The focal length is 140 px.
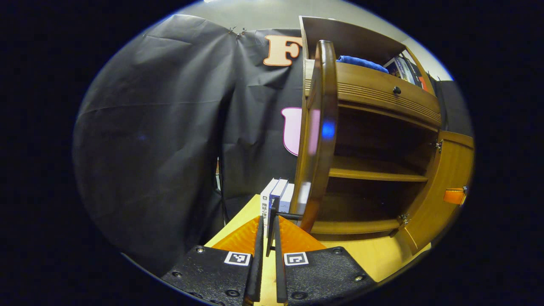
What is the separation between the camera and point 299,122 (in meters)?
0.68

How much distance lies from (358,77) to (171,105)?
2.024ft

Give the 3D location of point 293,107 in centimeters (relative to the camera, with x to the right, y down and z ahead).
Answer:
(11.2, -28.2, 67.3)

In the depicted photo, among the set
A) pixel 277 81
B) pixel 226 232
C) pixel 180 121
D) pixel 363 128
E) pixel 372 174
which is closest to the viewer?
pixel 372 174

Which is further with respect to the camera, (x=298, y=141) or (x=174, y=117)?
(x=298, y=141)

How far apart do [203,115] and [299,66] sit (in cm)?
59.9

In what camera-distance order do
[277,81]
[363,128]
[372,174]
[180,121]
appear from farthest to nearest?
[277,81]
[363,128]
[180,121]
[372,174]

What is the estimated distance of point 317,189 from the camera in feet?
0.46

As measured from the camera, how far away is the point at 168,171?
1.318 ft

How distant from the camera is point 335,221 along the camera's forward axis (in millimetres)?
462

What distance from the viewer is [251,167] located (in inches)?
30.28

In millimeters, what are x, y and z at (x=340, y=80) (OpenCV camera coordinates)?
(182, -222, 277)

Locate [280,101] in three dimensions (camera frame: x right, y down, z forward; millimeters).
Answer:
(45, -323, 680)

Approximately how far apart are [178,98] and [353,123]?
78.1cm

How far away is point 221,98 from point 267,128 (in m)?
0.30

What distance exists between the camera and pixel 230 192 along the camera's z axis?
73.9 cm

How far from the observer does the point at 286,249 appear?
2.96 inches

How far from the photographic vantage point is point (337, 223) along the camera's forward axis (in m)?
0.44

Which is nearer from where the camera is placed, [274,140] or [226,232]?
[226,232]

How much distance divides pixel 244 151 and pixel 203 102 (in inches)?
14.00

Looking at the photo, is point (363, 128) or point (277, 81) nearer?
point (363, 128)

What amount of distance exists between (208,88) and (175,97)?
0.16 m

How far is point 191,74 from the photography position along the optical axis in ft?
1.30
